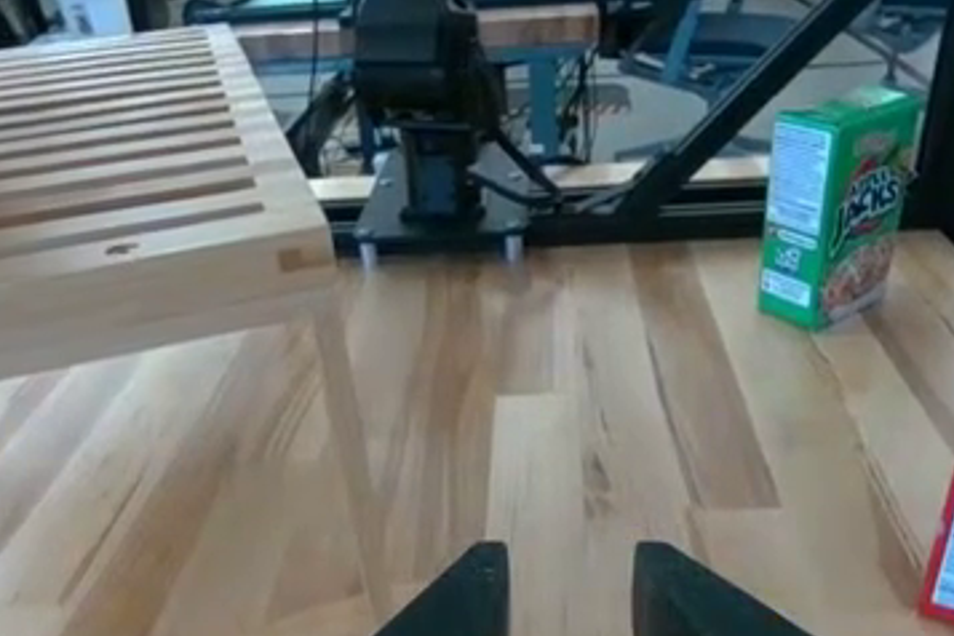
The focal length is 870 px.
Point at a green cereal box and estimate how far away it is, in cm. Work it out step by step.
Position in the image: (845, 142)
Opposite edges: (815, 326), (852, 91)
Size in pixels = √((852 − 815)² + (326 − 91)²) = 238 px
Real size ≈ 12.8 cm
Depth = focal length × real size ÷ size in pixels = 870 × 12.8 ÷ 238 = 46.8 cm
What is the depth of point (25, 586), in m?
0.371
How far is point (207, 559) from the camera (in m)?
0.379
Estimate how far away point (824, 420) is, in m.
0.432
